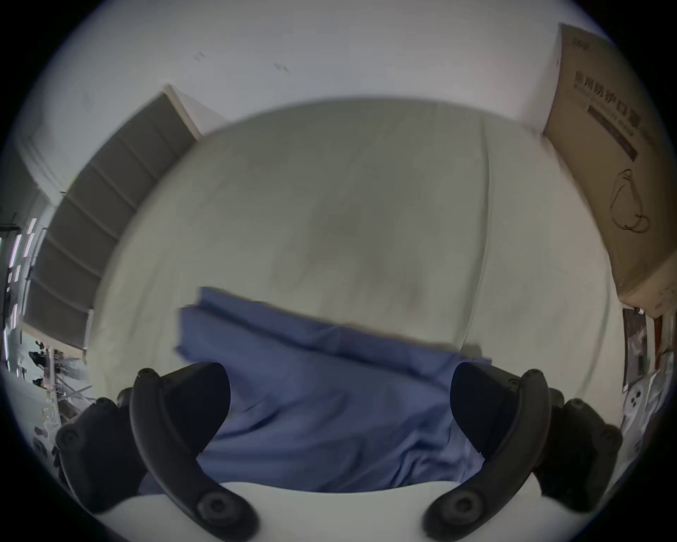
Q: How far into the scene is the surface at column 211, row 130, counting from the camera?
A: 23.4 inches
Q: How far back from the lens is the surface at column 310, row 181?
A: 10.9 inches
Q: What is the distance between the surface at column 439, row 113 and the surface at column 310, row 181, measured point to point?
A: 14.5 inches
Q: I'd like to know which is nearer the camera: the surface at column 360, row 426 or the surface at column 439, row 113.
A: The surface at column 360, row 426
Q: what is distance of the surface at column 195, row 297 to the camera
A: 9.0 inches
